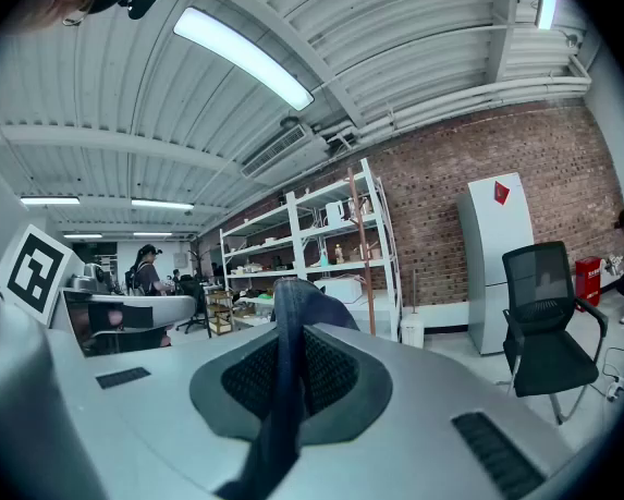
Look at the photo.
Depth ordering question: the point at (255, 283) in front of the point at (254, 166) relative to the camera?
no
For this image, determine the depth of the point at (323, 159). Use feet. No need to be exact. Digits only.
7
What is the Euclidean distance between the point at (180, 203) and the point at (254, 166) (feet)? No need to be exact. Digits only.
6
how far between the point at (323, 159) and the point at (255, 283)
Use feet. No need to be exact. Digits only.
9
the depth at the point at (180, 203) (feet)? No need to be exact. Digits only.
8
Who's closer to the camera, the point at (266, 247) or the point at (292, 226)?
point at (292, 226)
How much distance separates the camera from the point at (374, 224) (feet)? No need to be exact. Digits only.
7
